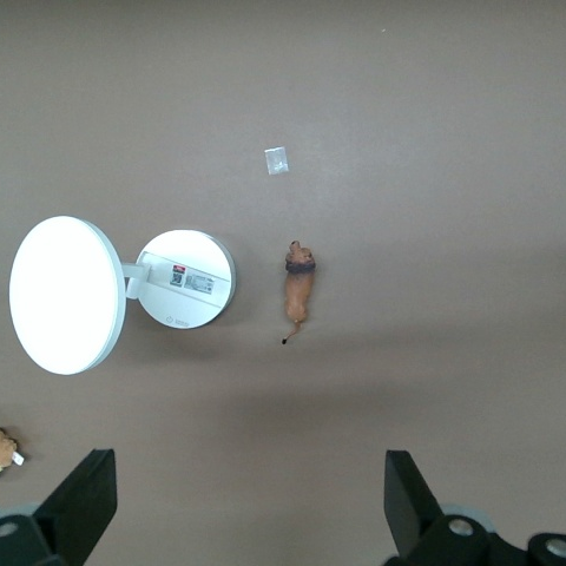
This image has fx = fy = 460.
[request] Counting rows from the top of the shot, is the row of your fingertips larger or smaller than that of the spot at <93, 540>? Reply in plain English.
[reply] The row number is smaller for the fingertips.
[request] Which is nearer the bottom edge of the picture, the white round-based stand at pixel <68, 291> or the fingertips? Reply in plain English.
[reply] The fingertips are nearer the bottom of the picture than the white round-based stand at pixel <68, 291>.
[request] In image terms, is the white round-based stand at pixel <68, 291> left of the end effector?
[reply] Yes
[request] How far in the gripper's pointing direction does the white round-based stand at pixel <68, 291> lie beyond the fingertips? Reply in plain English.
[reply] The forward offset of the white round-based stand at pixel <68, 291> from the gripper's fingertips along the approach axis is 17.3 cm.
